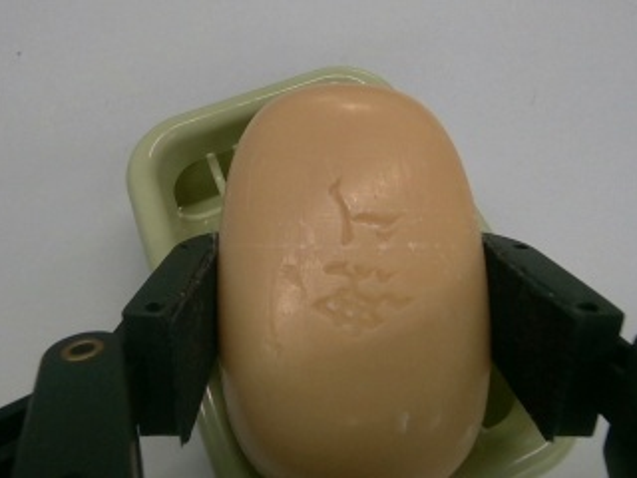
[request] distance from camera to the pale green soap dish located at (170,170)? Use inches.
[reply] 5.0 inches
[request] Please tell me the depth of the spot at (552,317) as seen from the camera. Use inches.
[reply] 2.8 inches
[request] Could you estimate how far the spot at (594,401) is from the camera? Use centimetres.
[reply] 7.0 centimetres
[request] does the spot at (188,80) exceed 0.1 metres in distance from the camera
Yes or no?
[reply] yes
